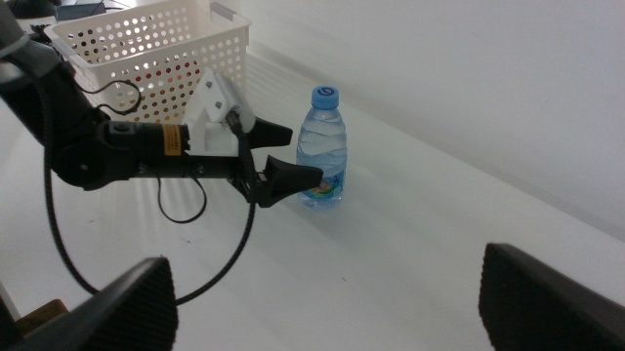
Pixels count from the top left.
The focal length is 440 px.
(1) What's the distance to the bottle @ (322, 141) from the camera position? Report lengths in inches.
Solution: 20.4 inches
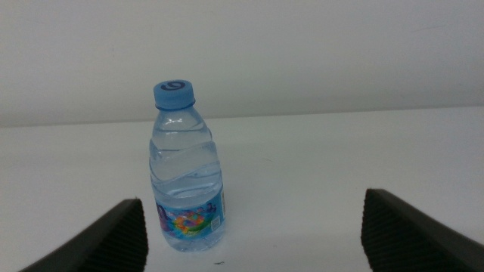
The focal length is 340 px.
(2) What's the distance to the bottle @ (187, 185) from the camera position? Report lengths in inches.
Solution: 11.5 inches
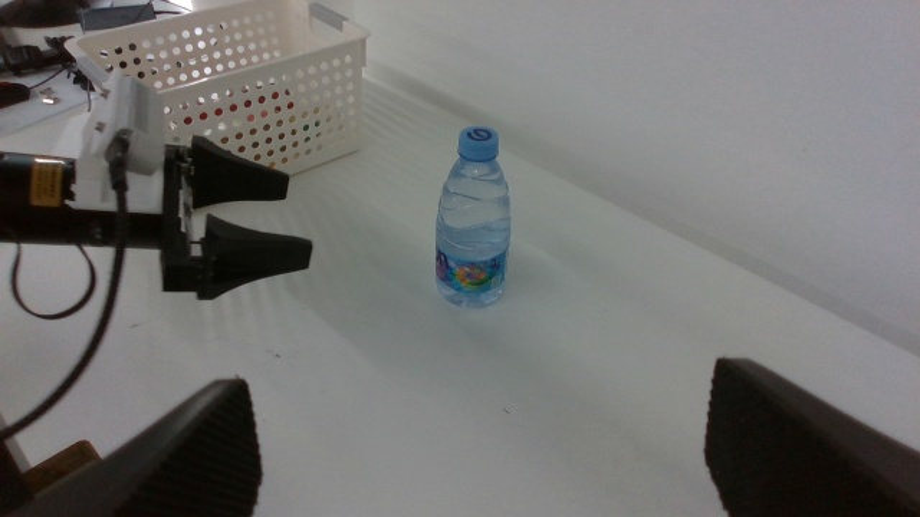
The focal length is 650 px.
(3) What's the distance to the bottle @ (475, 207) from the camera position? Report lengths in inches.
Solution: 20.5 inches
